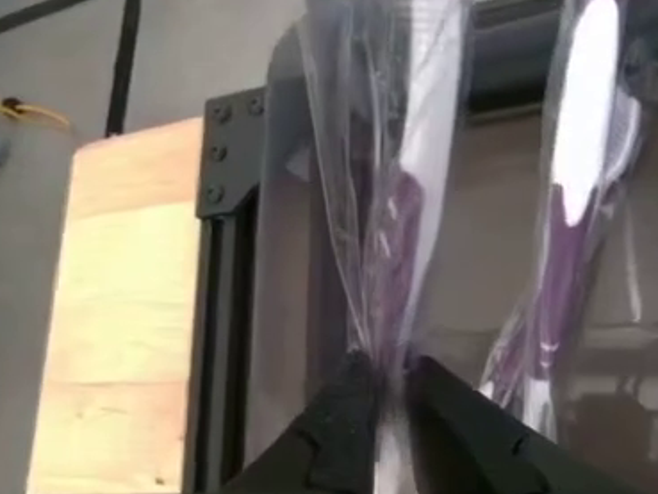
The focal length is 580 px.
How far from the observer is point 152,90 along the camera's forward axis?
1.610 meters

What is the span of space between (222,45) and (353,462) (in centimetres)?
160.2

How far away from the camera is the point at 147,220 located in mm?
309

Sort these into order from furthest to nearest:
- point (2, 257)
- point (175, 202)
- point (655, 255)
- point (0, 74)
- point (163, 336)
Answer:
point (0, 74) → point (2, 257) → point (175, 202) → point (163, 336) → point (655, 255)

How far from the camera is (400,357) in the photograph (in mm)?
102

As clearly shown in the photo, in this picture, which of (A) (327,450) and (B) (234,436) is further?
(B) (234,436)

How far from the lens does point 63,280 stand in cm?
32.4

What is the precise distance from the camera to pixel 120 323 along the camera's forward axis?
11.64 inches

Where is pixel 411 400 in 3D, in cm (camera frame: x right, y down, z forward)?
(1.4, 2.6, 9.5)

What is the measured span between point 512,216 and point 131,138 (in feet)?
0.726

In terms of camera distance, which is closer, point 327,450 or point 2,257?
point 327,450

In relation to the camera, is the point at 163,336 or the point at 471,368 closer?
the point at 471,368

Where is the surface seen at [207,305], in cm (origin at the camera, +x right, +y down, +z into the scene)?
(-5.3, 2.6, 25.3)

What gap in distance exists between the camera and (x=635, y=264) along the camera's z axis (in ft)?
0.657

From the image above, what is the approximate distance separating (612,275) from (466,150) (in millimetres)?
78

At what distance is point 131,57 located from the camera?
5.535 feet

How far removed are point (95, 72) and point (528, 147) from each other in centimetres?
176.2

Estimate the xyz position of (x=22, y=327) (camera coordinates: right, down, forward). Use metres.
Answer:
(-0.826, 0.217, 1.548)

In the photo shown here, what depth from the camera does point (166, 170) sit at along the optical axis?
12.39 inches

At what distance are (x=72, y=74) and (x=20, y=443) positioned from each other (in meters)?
1.081

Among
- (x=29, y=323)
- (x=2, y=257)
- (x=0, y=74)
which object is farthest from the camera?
(x=0, y=74)

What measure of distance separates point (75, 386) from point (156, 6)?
1.645m

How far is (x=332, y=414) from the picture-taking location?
0.078 metres
